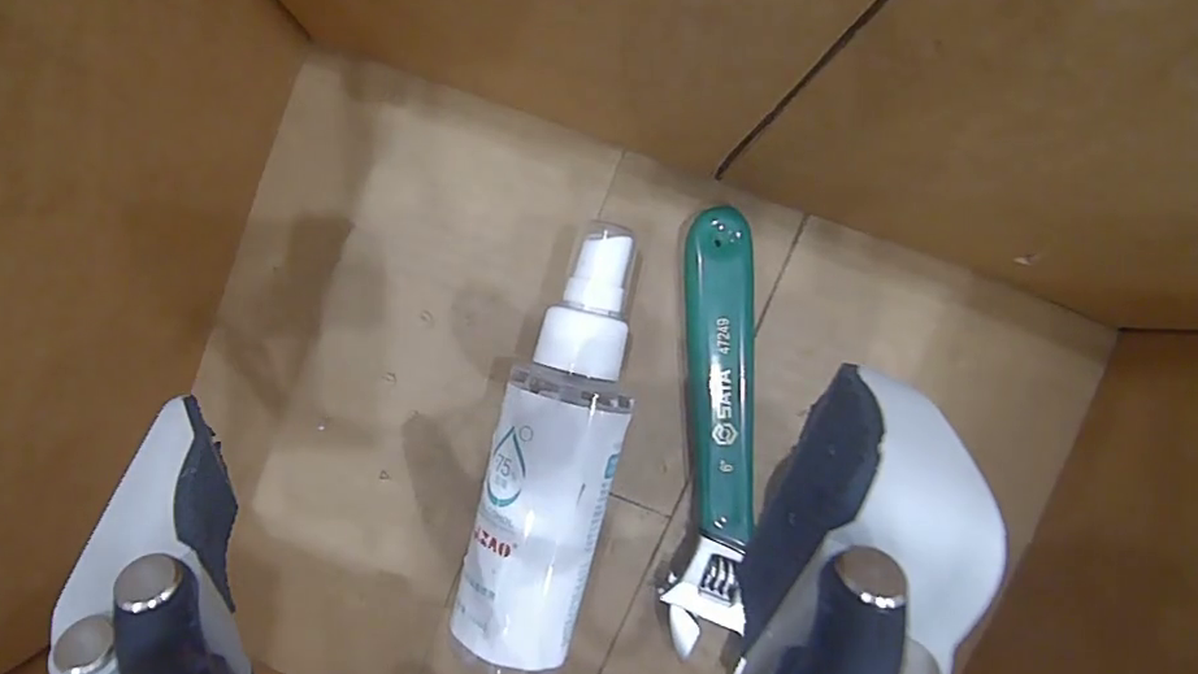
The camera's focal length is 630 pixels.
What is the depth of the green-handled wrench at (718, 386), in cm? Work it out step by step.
Physical size ≈ 13.3 cm
Edges: (703, 618), (730, 208)
Size in the image = sqrt((730 - 703)^2 + (618 - 208)^2) = 411 px
Depth = focal length * physical size / size in the image = 630 * 13.3 / 411 = 20.4 cm
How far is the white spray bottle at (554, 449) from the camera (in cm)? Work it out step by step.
Physical size ≈ 13.5 cm
Edges: (497, 669), (614, 226)
Size in the image = sqrt((614 - 497)^2 + (669 - 226)^2) = 458 px
Depth = focal length * physical size / size in the image = 630 * 13.5 / 458 = 18.6 cm
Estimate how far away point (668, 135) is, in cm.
17.8
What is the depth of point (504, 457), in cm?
18.3
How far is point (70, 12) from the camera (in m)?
0.13
